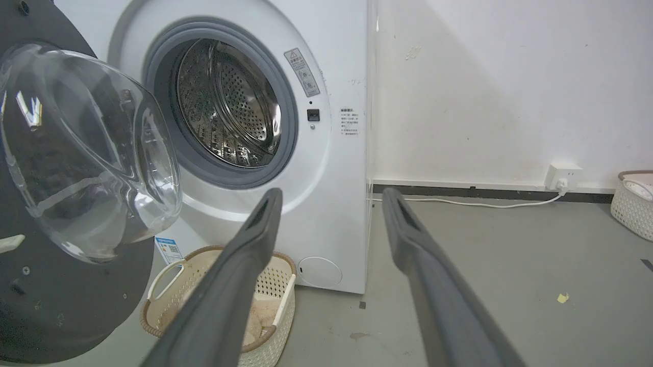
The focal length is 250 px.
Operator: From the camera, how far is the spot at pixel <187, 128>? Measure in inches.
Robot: I'd estimate 24.1 in.
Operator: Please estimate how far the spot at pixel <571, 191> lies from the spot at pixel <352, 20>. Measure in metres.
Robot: Roughly 1.064 m in a straight line.
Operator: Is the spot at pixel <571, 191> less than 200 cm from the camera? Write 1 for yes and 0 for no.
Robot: 1
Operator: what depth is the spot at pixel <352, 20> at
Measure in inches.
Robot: 14.1 in.
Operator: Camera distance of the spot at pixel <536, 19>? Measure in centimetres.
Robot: Looks like 70.1 cm.
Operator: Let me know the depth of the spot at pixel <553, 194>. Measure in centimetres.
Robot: Maybe 92.3 cm.
